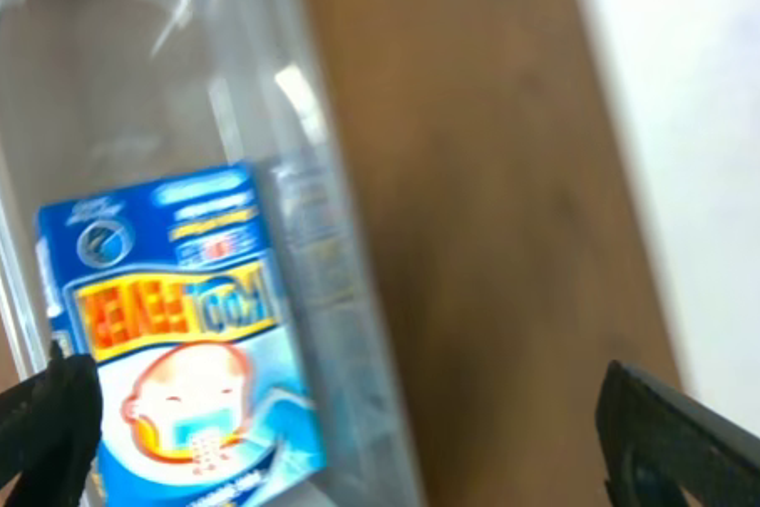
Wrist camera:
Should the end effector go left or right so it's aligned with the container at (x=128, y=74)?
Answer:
Left
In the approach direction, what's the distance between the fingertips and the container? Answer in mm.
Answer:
219 mm
